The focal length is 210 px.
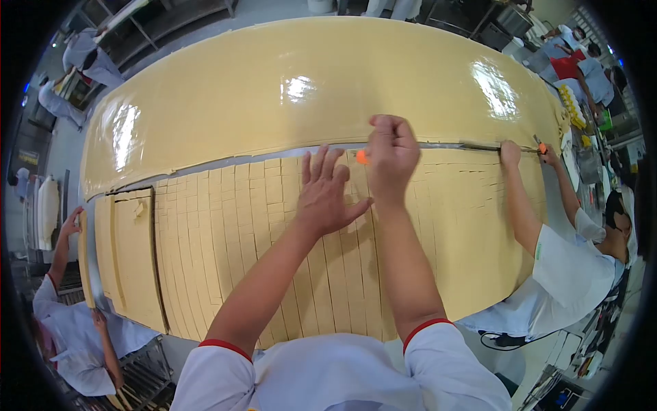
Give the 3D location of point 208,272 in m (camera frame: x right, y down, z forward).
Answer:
(-0.305, 0.163, 0.450)

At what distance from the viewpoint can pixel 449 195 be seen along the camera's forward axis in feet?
1.59

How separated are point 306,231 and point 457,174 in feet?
1.39

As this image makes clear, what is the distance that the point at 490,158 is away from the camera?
50.4 centimetres

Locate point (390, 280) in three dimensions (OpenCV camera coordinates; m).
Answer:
(0.101, 0.121, 0.328)

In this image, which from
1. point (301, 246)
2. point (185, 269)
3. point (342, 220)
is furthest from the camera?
point (185, 269)

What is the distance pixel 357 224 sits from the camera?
18.53 inches

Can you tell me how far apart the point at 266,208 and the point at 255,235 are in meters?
0.07

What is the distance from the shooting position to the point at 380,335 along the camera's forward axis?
454 mm

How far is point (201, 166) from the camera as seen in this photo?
18.98 inches

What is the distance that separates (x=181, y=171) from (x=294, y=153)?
0.34m

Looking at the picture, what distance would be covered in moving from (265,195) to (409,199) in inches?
13.37

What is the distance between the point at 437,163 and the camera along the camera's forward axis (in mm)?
496

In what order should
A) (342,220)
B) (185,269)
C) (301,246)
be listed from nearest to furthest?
1. (301,246)
2. (342,220)
3. (185,269)

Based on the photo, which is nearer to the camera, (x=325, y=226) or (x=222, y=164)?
(x=325, y=226)

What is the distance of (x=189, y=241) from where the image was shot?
0.46m

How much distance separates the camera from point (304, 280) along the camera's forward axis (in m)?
0.46

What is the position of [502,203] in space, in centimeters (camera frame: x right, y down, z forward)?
(53.2, -1.2, 49.2)

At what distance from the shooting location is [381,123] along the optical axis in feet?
0.88

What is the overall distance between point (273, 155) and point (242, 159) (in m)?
0.08

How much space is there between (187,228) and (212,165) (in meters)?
0.18

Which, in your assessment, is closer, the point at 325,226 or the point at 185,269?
the point at 325,226
